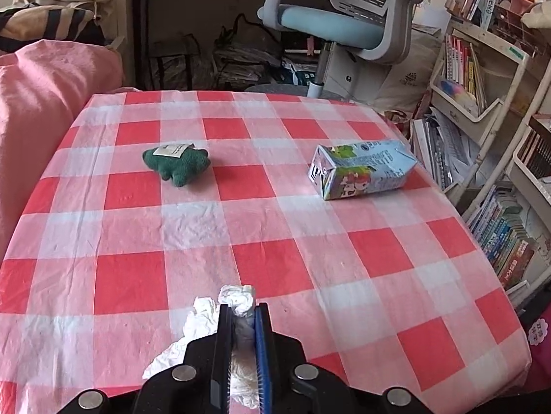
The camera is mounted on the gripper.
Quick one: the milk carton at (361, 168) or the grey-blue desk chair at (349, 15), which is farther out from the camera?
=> the grey-blue desk chair
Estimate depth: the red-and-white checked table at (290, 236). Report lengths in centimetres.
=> 26.7cm
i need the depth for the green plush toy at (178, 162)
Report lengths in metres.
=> 0.285m
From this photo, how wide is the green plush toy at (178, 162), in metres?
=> 0.058m
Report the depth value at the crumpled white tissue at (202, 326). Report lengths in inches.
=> 5.4in
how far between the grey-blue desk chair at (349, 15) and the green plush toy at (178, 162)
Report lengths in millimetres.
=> 707mm
